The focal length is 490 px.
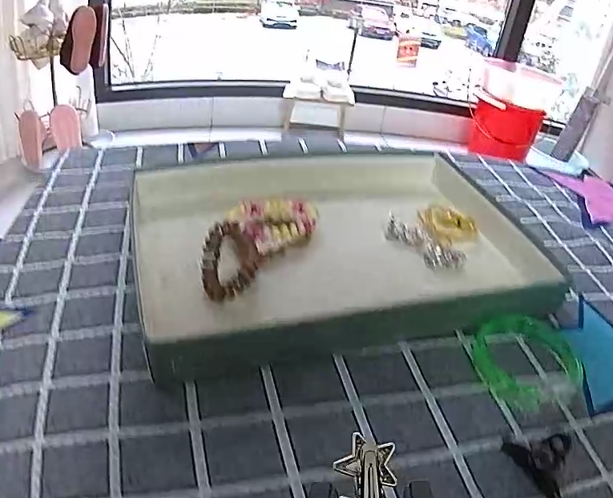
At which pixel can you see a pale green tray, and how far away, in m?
(359,323), 0.273 m

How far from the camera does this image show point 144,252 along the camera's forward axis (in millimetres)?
352

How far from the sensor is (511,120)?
1889 millimetres

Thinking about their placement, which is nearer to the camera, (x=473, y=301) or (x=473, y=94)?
(x=473, y=301)

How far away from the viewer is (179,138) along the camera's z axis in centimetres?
195.9

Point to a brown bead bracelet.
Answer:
(227,259)

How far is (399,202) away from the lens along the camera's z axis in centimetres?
44.7

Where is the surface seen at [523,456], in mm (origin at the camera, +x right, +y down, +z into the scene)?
(114, 106, 225)

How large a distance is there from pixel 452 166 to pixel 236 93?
174.6cm

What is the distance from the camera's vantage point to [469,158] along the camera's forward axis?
57.7cm

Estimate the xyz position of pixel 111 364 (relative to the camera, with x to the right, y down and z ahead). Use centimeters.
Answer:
(-11.4, 6.1, 26.5)

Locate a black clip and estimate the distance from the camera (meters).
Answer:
[543, 455], 0.217 meters

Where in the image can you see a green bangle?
[523,359]

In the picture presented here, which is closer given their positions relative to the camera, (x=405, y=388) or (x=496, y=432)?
(x=496, y=432)

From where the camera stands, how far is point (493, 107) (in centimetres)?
190.4

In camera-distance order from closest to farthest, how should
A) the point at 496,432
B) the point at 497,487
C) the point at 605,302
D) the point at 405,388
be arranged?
the point at 497,487 → the point at 496,432 → the point at 405,388 → the point at 605,302

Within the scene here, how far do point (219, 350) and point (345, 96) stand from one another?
180.7 cm

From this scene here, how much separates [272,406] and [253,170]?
0.235m

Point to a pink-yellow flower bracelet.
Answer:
(279, 219)

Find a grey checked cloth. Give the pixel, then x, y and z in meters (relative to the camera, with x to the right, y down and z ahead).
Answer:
(127, 463), at (-0.091, 0.099, 0.213)

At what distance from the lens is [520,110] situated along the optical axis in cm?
185.3

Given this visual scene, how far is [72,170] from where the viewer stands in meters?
0.465

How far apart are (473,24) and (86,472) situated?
7.546ft
